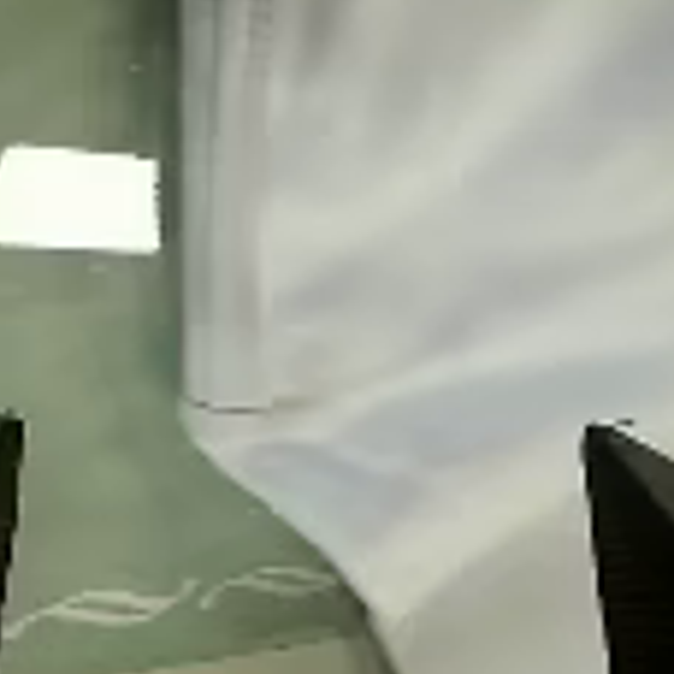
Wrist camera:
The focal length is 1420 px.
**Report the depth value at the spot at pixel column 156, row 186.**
approximately 18.3 centimeters

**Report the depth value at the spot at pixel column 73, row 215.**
approximately 18.0 centimeters

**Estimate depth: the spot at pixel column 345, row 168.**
approximately 19.5 centimeters

